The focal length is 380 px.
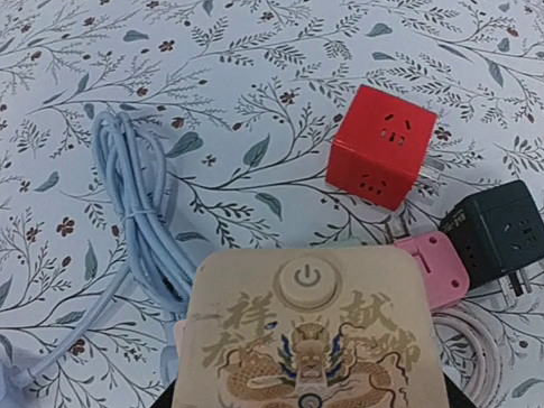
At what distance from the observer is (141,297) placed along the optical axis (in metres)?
0.262

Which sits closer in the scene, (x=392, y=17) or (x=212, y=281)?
(x=212, y=281)

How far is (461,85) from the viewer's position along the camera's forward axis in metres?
0.324

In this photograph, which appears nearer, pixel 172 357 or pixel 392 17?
pixel 172 357

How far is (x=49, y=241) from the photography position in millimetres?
281

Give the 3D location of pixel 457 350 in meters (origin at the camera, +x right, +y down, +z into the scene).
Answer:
(0.129, 0.105, 0.236)

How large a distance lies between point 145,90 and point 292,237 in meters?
0.195

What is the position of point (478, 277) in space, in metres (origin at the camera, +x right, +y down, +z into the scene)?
(0.135, 0.049, 0.223)

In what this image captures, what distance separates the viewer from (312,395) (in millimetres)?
67

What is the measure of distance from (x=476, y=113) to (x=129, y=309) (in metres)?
0.336

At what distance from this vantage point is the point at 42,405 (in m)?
0.231

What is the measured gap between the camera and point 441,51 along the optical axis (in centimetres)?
34.2

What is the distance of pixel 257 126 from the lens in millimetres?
313

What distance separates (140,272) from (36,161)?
0.543 feet

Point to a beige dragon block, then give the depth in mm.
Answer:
[304, 374], 70 mm

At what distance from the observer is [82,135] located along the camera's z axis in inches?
12.58

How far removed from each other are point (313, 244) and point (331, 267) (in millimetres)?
186

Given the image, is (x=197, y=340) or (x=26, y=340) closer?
(x=197, y=340)
